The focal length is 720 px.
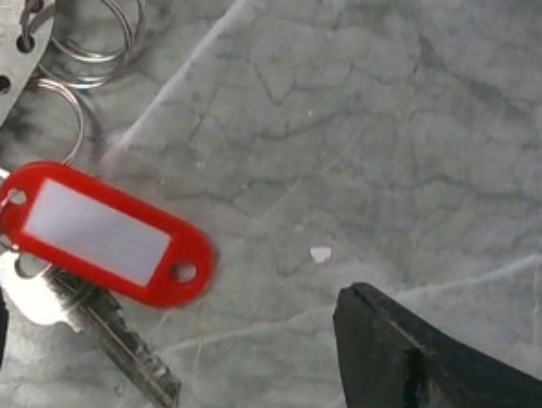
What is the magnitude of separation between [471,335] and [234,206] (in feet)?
0.193

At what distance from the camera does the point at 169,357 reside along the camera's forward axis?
0.165 m

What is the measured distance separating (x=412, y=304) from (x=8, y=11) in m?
0.109

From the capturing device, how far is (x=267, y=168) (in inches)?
6.21

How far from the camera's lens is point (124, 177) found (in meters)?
0.159

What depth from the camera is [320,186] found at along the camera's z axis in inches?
6.22

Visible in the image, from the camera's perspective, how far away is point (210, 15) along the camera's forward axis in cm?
15.3

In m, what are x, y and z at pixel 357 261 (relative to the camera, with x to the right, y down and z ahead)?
(0.018, 0.013, 0.160)

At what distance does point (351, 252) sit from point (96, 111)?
6.4 centimetres

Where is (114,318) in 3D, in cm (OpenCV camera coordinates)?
(-3.6, 2.6, 16.3)

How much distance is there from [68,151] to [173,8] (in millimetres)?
39

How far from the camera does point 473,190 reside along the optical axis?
15.7 centimetres

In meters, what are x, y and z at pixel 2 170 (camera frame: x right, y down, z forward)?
(-0.061, -0.008, 0.158)

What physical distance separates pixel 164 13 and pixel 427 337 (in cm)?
8.8

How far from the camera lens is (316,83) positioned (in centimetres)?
15.5

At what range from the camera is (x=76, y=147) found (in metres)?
0.157

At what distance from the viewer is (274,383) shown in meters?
0.165

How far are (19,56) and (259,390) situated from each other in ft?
0.304
